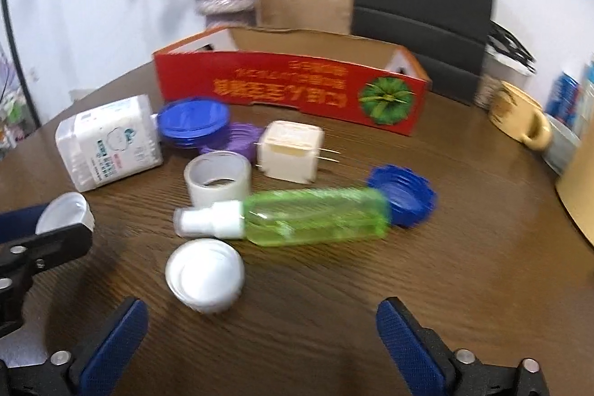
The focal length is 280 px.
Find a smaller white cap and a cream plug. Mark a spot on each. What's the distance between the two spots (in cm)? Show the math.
Smaller white cap: pixel (205, 269), depth: about 14.3 cm
Cream plug: pixel (290, 152), depth: about 19.6 cm
Offset in the image plane: about 9.0 cm
Depth offset = 19.6 - 14.3 = 5.3 cm
Distance = sqrt(offset in the image plane^2 + depth offset^2) = sqrt(9.0^2 + 5.3^2) = 10.4 cm
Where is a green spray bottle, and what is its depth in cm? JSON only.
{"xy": [312, 217], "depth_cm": 15.6}
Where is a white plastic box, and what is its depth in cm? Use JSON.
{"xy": [111, 143], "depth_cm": 18.9}
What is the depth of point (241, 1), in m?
0.44
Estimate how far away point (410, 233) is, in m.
0.18
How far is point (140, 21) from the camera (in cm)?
62.5
